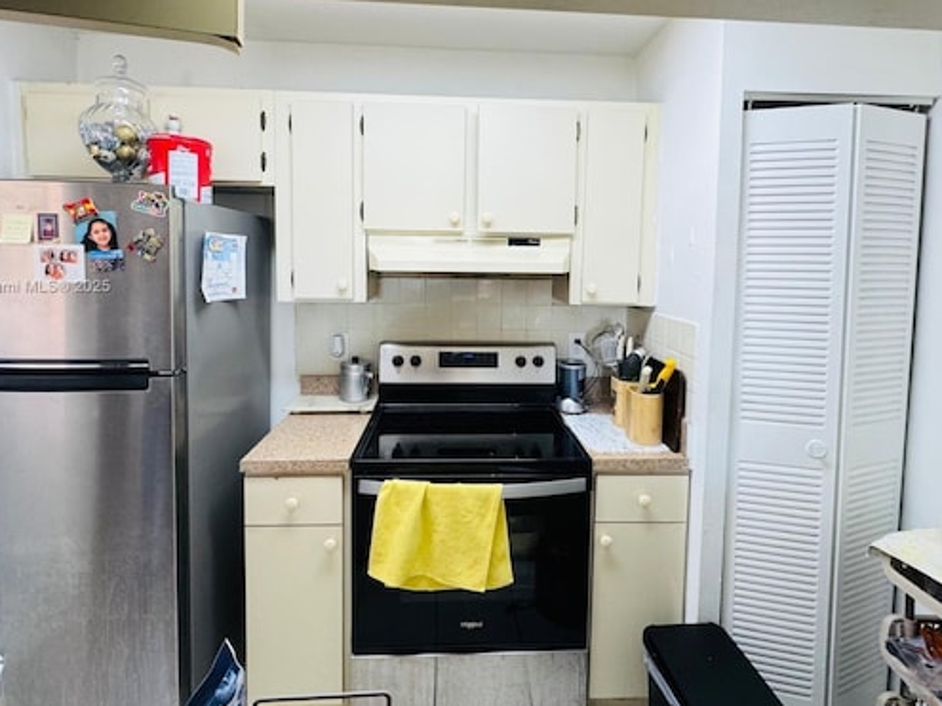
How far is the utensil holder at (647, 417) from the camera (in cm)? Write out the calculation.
Edge pixels: (646, 391), (643, 446)
Real size: about 19.3 cm
Apparent size = sqrt((646 - 643)^2 + (446 - 391)^2) = 55 px
Focal length: about 500 px
Depth = focal length * real size / apparent size = 500 * 19.3 / 55 = 175.5 cm
